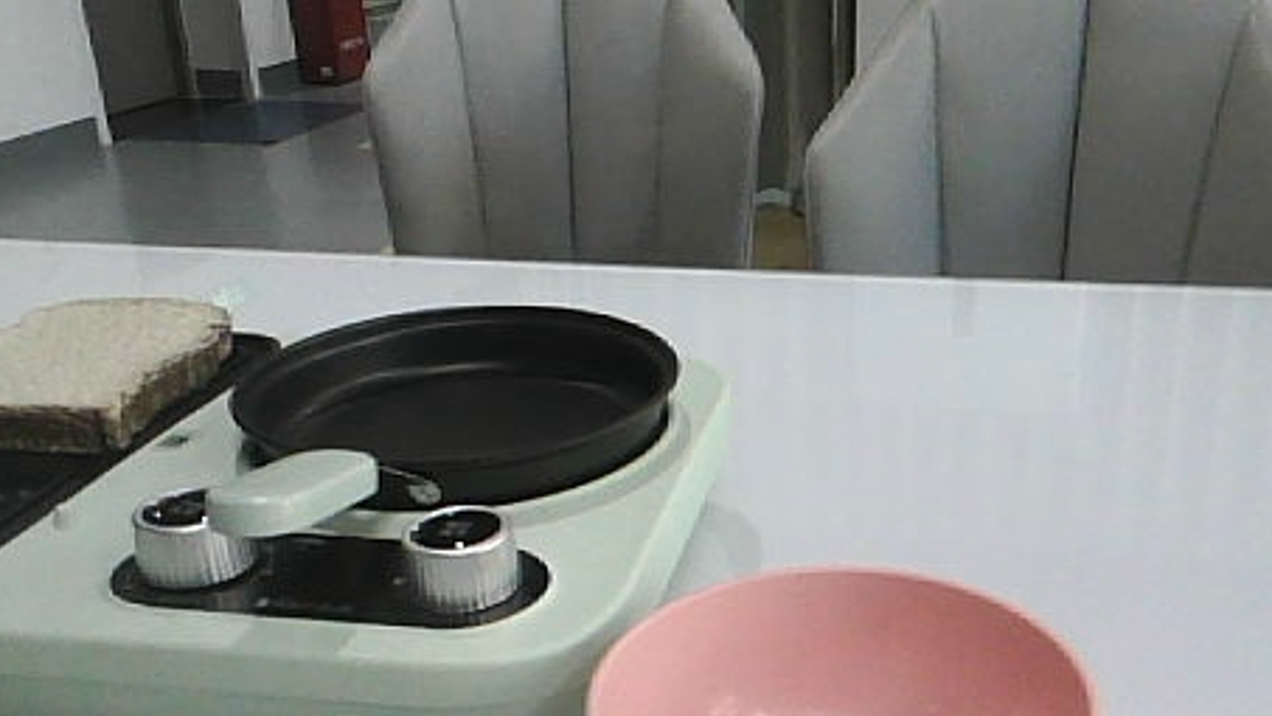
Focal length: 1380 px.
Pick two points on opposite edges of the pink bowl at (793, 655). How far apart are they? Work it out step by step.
Actual span ≈ 13.1 cm
Edges: (587, 703), (1090, 686)
Span in pixels = √((1090 - 587)² + (703 - 686)²) = 503 px
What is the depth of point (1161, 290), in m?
0.88
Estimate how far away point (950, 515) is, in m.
0.59
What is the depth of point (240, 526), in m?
0.37
